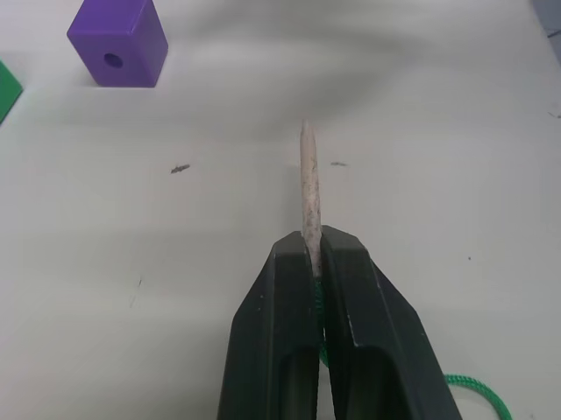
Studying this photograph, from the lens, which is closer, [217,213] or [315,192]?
[315,192]

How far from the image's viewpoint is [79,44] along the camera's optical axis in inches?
5.67

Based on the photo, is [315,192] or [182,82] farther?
[182,82]

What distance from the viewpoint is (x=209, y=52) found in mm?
176

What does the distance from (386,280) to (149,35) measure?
148 millimetres

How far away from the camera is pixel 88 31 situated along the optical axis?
14.0 cm

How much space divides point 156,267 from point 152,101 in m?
0.09

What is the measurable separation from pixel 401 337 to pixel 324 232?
0.112 ft

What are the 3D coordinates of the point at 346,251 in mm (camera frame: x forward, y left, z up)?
(76, -14, -9)

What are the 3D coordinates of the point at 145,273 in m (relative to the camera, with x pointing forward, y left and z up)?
(0.118, 0.046, -0.022)

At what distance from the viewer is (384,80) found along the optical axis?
15.8 cm

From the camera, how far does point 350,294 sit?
66mm

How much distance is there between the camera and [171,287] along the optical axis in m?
0.11

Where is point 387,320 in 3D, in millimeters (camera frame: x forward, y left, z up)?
(62, -19, -20)

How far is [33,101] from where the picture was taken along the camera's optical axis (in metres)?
0.17

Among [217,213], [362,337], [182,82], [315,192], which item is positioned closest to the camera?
[362,337]

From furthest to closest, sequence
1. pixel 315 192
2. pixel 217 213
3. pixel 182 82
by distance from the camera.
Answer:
pixel 182 82 → pixel 217 213 → pixel 315 192

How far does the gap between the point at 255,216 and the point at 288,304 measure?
0.06 m

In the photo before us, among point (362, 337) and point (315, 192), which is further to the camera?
point (315, 192)

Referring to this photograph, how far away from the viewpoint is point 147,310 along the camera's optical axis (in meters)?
0.11

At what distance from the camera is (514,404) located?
9.3 cm

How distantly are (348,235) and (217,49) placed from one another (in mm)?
137
